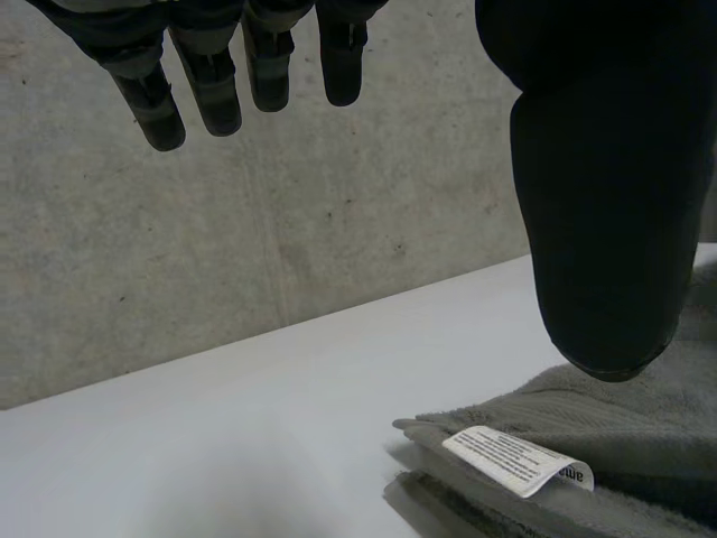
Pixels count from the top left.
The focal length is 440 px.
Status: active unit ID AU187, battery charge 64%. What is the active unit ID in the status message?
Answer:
The active unit ID is AU187.
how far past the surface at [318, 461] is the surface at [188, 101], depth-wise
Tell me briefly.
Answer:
217 mm behind.
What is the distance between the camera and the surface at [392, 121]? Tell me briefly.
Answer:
Depth: 710 mm.
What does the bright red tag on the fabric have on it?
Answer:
The tag on the fabric is white, not red, and it has dark printed text on it.
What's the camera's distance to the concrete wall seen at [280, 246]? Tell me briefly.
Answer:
Roughly 653 mm.
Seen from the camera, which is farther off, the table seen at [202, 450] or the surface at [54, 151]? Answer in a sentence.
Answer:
The surface at [54, 151] is further away.
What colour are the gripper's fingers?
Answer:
The gripper's fingers are black.
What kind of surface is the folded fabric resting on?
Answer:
A smooth white surface
